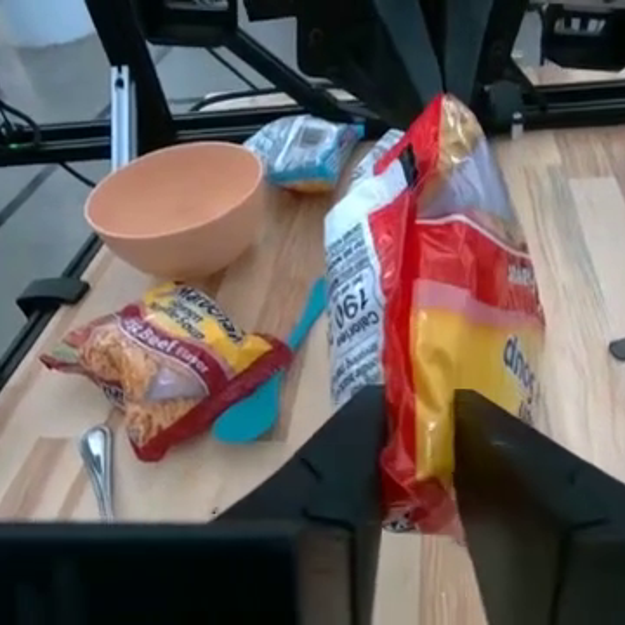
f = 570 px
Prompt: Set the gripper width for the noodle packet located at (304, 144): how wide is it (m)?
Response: My estimate is 0.103 m.

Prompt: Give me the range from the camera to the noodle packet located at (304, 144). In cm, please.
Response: Roughly 55.9 cm from the viewpoint.

